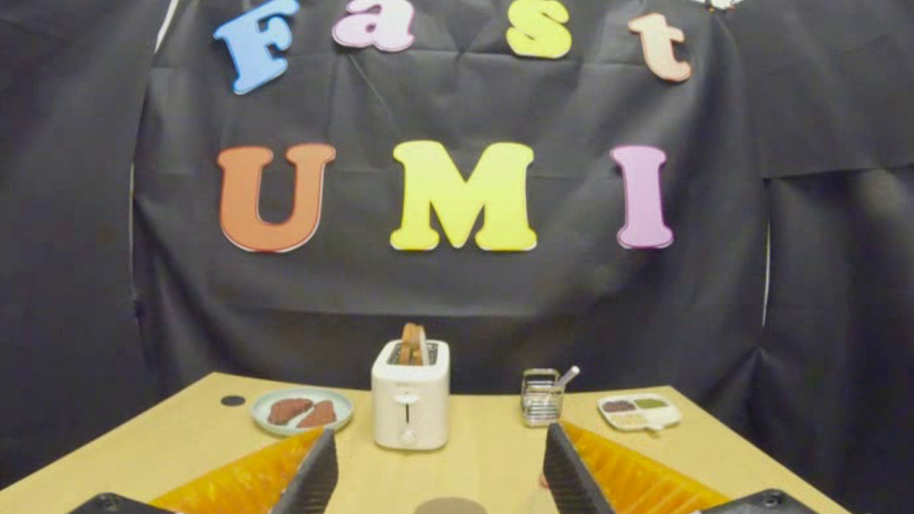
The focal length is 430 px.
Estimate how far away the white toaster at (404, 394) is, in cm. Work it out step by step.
True size ≈ 11.9 cm
Edge pixels: (373, 394), (448, 394)
Size in pixels = 448 − 373 = 75 px
Depth = focal length × true size / size in pixels = 430 × 11.9 / 75 = 68.2 cm
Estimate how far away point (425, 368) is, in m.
0.658
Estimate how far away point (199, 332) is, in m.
1.019
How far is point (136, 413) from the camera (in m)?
0.911
